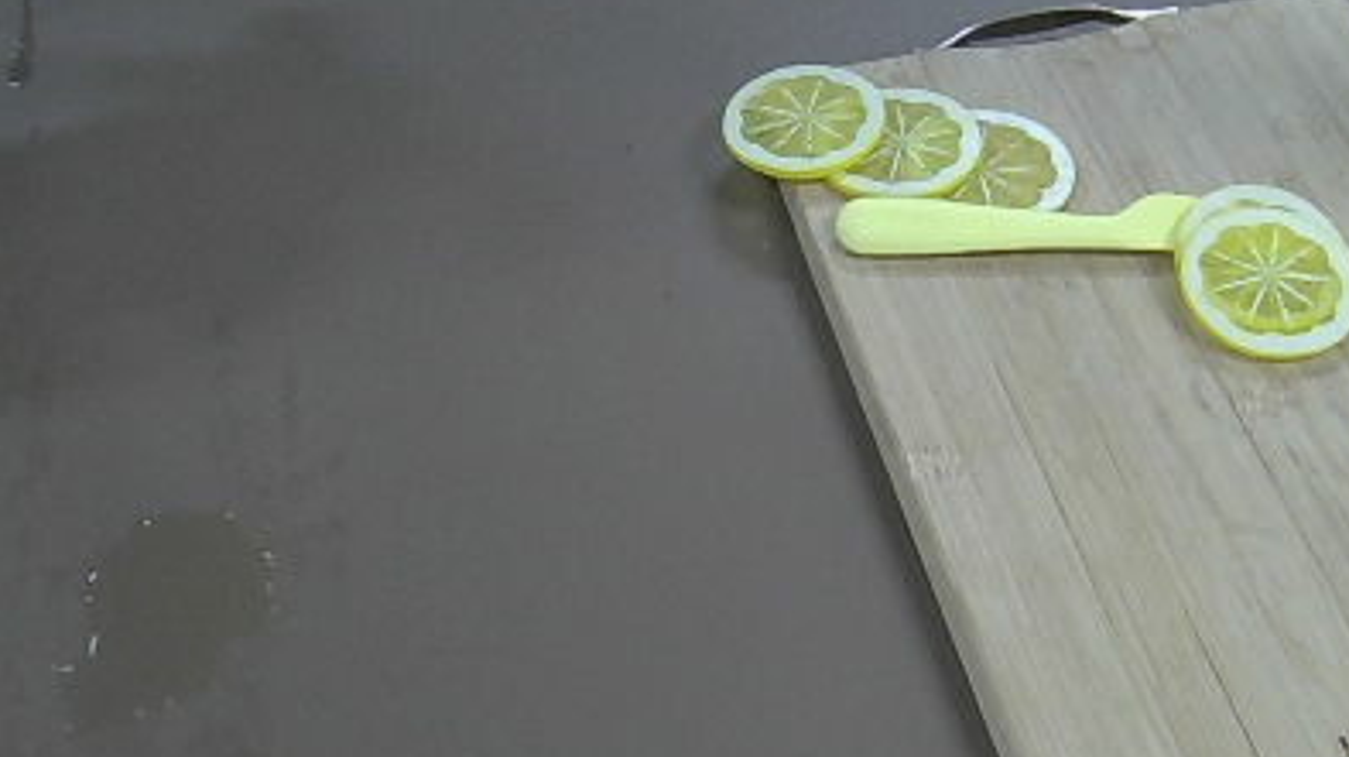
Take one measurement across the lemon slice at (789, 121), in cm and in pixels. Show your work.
True span ~ 5.8 cm
Endpoints: (724, 121), (885, 121)
Span in pixels = 885 - 724 = 161 px
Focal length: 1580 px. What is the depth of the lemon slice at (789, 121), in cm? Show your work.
Distance from the camera = focal length * true span / span in pixels = 1580 * 5.8 / 161 = 56.9 cm
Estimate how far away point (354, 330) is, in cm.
54.3
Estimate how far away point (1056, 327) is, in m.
0.52
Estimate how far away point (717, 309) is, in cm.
54.8
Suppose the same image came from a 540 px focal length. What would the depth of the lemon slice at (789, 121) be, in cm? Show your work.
Distance from the camera = focal length * true span / span in pixels = 540 * 5.8 / 161 = 19.5 cm
